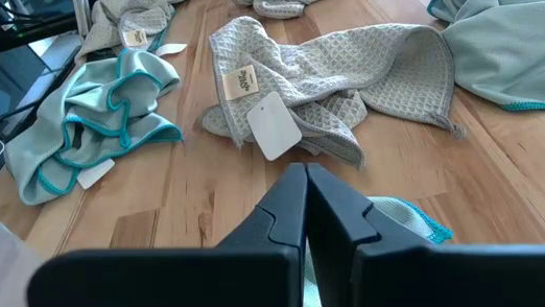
Question: If I wanted my jaws lined up with the teal hem at (521,107), how far would I slide sideways?
[A] 7.0 inches to the left
[B] 7.0 inches to the right
Answer: B

Question: Should you shift left or right to be lined up with the teal towel at (98,120)?
[A] right
[B] left
Answer: B

Question: Along the approach axis only, how far from the fingertips to the teal towel at (98,120)?
[A] 9.2 inches
[B] 86.3 inches
[C] 41.0 inches
[D] 19.5 inches
Answer: A

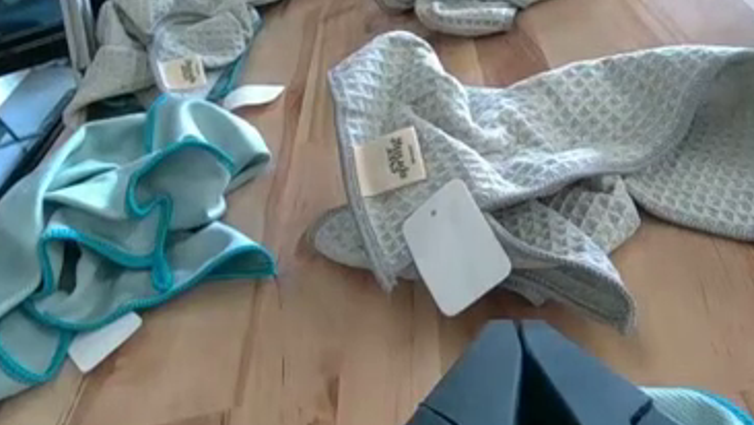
Question: If I wanted my jaws lined up with the teal towel at (106,240), how far would I slide sideways?
[A] 7.9 inches to the right
[B] 7.9 inches to the left
Answer: B

Question: Along the approach axis only, how far from the fingertips to the teal towel at (106,240)?
[A] 18.5 inches
[B] 4.6 inches
[C] 9.2 inches
[D] 37.3 inches
Answer: C

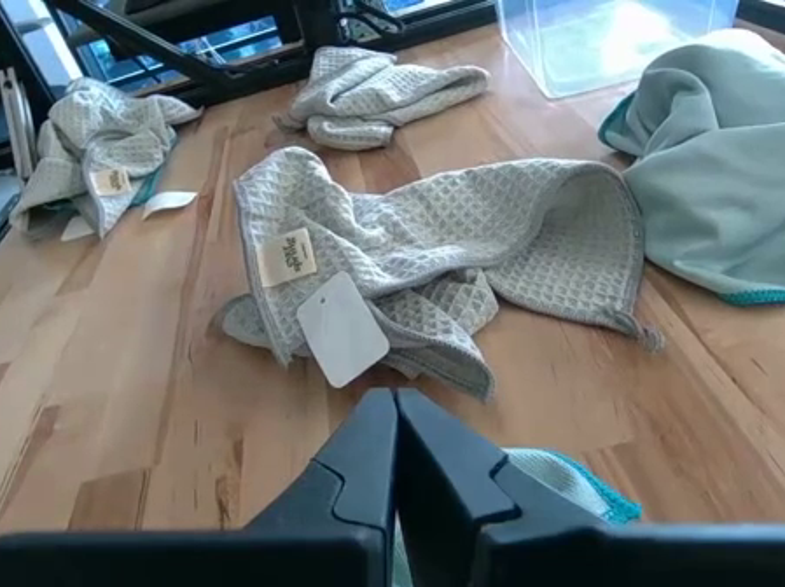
Question: If I wanted my jaws lined up with the teal towel at (756,128), how far would I slide sideways?
[A] 7.3 inches to the left
[B] 7.3 inches to the right
Answer: B

Question: Along the approach axis only, how far from the fingertips to the teal towel at (756,128)?
[A] 5.3 inches
[B] 7.4 inches
Answer: B

